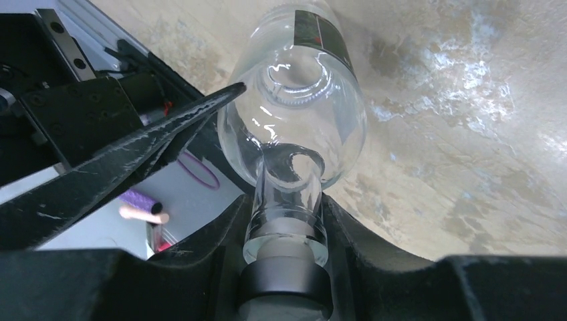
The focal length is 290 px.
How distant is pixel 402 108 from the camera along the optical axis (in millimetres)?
268

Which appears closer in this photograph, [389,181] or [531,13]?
[531,13]

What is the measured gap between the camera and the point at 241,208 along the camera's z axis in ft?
0.387

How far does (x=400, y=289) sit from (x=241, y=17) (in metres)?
0.339

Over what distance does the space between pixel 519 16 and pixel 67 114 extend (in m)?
0.278

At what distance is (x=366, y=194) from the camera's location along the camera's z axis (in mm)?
344

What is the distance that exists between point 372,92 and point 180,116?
201 mm

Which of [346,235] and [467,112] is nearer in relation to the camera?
[346,235]

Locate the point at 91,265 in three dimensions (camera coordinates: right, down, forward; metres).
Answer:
(-0.024, 0.012, 0.035)

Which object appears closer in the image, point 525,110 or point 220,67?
point 525,110

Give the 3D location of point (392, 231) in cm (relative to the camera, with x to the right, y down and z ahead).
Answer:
(12.4, 8.1, 34.8)

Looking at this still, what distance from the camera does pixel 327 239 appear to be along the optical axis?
11.3cm

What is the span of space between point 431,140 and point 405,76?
0.208ft

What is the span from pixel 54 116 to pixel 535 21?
287 mm

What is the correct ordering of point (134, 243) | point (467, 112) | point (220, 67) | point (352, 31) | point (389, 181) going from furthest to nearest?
point (134, 243) > point (220, 67) > point (389, 181) > point (352, 31) > point (467, 112)

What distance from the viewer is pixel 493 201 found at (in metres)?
0.261

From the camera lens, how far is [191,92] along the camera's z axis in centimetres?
43.9

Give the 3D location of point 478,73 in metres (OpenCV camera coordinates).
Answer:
(0.145, -0.070, 0.220)

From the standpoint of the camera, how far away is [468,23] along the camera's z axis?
0.209 metres

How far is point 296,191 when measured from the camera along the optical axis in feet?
0.406

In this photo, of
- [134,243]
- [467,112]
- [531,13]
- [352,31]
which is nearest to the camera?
[531,13]

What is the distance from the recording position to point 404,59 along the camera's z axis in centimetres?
24.6

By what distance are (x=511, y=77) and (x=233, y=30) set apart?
0.277m
